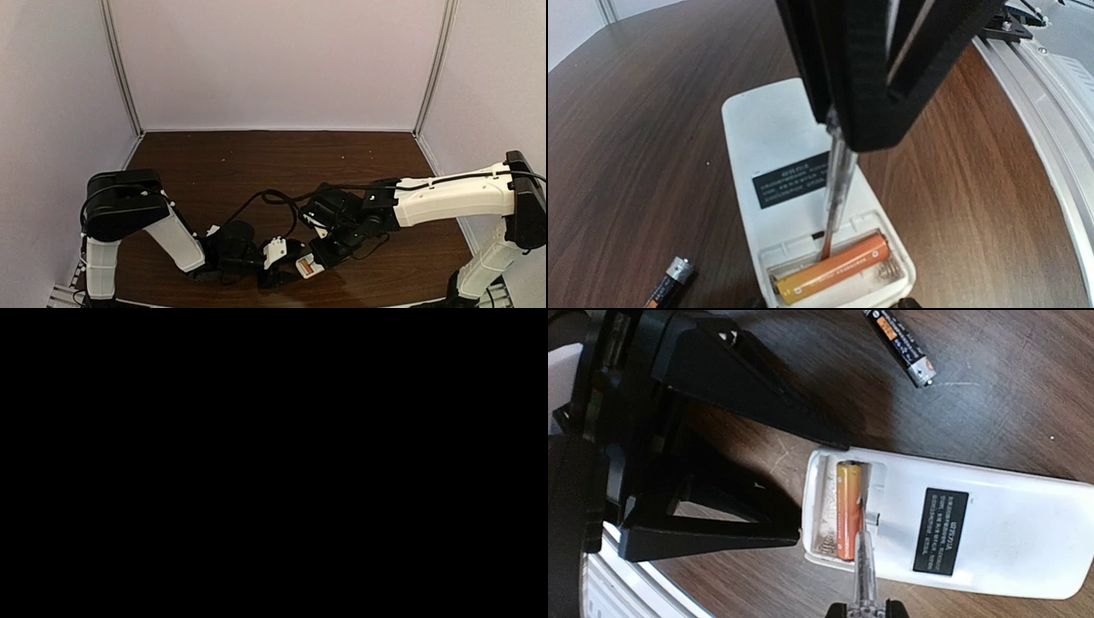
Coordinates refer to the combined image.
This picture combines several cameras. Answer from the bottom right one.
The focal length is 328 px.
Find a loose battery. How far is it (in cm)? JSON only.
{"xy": [900, 340], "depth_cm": 12.7}
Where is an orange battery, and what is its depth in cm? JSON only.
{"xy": [849, 510], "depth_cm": 13.2}
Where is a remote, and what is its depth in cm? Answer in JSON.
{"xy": [1010, 521], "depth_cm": 12.1}
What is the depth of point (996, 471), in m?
0.12
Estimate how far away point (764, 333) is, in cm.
14.4
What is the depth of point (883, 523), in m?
0.13
